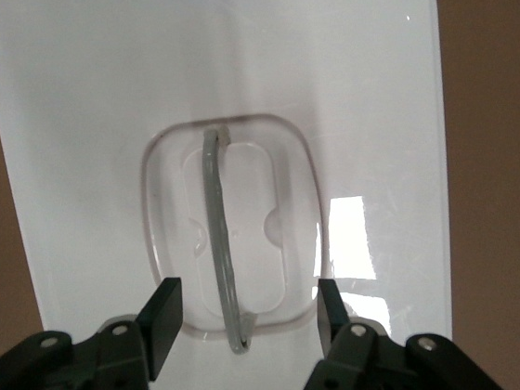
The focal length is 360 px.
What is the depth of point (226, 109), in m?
0.182
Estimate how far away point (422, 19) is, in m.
0.177
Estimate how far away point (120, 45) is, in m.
0.176
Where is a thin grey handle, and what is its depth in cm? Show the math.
Position in the image: (238, 324)
Opposite edges: (210, 128), (243, 352)
Size in the image = √((243 - 210)² + (352 - 128)²) = 226 px
True size ≈ 11.0 cm
Distance = focal length · true size / size in the image = 360 · 11.0 / 226 = 17.5 cm
